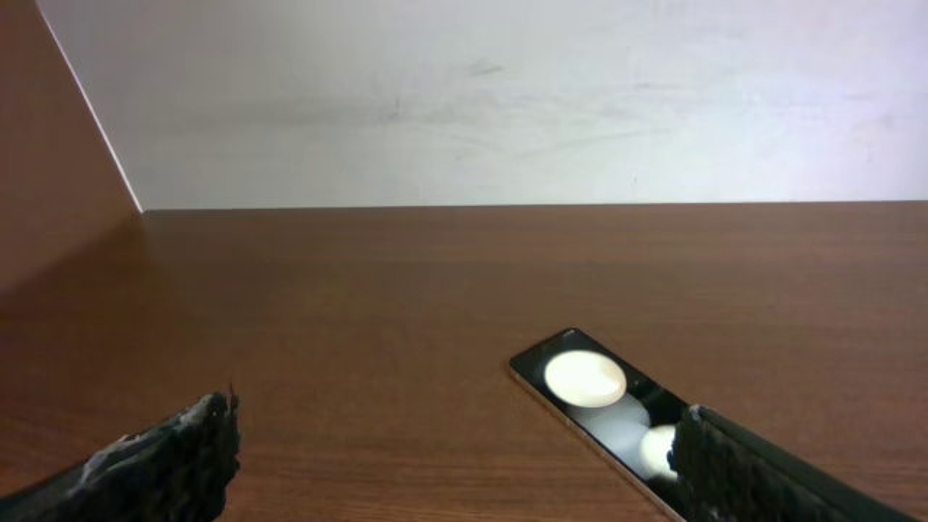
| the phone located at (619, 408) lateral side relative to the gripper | right |
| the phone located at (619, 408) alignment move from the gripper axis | 0.103m right, 0.152m down |
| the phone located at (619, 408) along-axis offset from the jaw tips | 0.166m |
